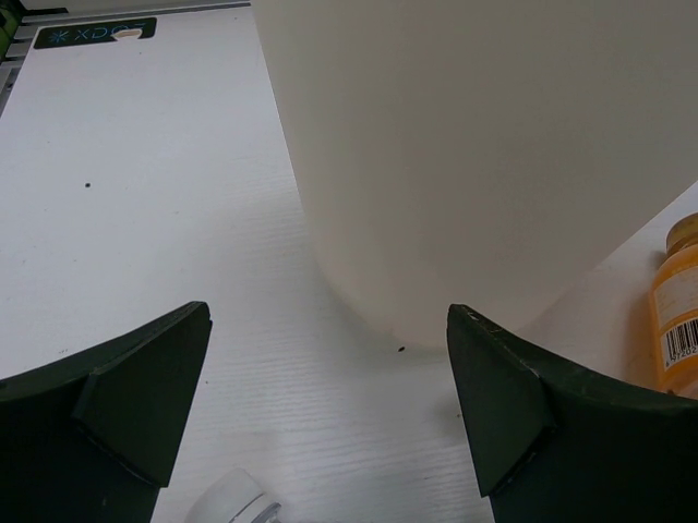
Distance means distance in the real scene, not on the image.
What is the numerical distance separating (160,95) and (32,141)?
104 mm

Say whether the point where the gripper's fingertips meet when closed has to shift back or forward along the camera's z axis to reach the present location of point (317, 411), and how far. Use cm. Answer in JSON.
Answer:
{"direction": "forward", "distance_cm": 7.0}

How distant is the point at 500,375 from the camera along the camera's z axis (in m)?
0.10

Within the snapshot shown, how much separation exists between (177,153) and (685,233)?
1.081 ft

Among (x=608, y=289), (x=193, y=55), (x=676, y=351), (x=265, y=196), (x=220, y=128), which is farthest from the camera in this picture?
(x=193, y=55)

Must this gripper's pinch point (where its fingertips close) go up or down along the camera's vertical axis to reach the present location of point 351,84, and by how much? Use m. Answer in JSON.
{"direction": "up", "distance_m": 0.063}

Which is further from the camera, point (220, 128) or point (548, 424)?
point (220, 128)

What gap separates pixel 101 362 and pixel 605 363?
23.8 cm

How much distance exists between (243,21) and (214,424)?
0.37 m

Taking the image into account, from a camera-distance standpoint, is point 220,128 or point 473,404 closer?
point 473,404

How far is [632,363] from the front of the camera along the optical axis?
22.6 centimetres

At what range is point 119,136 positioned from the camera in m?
0.33

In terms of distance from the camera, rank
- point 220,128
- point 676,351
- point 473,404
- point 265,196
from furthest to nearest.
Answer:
point 220,128
point 265,196
point 676,351
point 473,404

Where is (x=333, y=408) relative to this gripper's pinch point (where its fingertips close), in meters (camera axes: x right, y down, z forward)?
(0.001, 0.057, 0.071)

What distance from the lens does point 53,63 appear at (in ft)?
1.25

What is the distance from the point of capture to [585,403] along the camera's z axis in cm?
6.4

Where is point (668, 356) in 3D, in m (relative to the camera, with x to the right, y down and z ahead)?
(0.147, 0.041, 0.190)

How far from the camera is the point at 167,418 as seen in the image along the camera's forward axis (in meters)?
0.12

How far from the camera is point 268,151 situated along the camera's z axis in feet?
1.04

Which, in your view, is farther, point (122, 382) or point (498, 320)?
point (498, 320)

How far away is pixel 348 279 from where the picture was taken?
0.22 m

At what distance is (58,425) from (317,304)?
18.1 cm

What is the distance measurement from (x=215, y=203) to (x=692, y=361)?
0.27 m

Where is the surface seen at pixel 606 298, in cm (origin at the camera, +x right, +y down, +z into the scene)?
(15.4, 1.9, 24.6)

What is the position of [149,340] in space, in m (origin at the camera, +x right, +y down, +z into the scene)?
(-0.048, 0.019, 0.107)

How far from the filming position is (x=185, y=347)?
0.426 feet

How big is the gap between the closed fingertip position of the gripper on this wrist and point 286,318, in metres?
0.10
